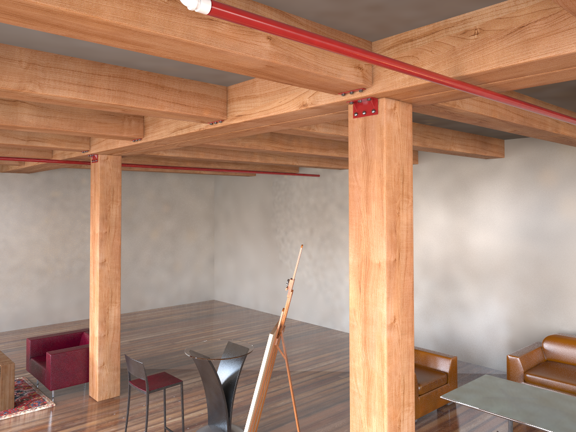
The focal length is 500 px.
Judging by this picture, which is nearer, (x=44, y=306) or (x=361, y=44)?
(x=361, y=44)

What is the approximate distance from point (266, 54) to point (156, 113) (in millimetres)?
1633

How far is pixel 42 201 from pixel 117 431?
622 cm

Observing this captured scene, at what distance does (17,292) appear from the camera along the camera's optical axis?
32.2ft

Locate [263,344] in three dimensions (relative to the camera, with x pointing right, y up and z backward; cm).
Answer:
(-43, -265, -872)

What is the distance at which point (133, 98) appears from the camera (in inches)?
137

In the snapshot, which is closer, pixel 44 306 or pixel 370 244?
pixel 370 244

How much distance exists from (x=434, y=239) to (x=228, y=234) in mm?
5797

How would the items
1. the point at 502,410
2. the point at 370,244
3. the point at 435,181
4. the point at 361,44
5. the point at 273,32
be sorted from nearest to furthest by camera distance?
the point at 273,32
the point at 361,44
the point at 370,244
the point at 502,410
the point at 435,181

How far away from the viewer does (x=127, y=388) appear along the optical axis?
6.64m

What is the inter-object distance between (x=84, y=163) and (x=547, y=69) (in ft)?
20.2

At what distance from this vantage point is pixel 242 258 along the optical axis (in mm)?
12026

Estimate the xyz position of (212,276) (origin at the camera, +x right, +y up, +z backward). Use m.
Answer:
(-1.95, -2.16, -12.86)

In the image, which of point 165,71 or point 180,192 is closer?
point 165,71

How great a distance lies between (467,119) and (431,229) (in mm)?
4447

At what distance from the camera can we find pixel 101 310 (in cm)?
624

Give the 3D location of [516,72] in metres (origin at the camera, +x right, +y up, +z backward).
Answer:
(1.12, 0.59, -2.44)

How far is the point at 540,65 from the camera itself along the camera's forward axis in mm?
2321

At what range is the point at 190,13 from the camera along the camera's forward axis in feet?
6.89

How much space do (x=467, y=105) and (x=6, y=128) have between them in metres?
3.90

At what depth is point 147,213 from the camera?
11688 mm

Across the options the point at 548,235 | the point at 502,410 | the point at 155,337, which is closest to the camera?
the point at 502,410

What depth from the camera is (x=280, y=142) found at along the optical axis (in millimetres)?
6342
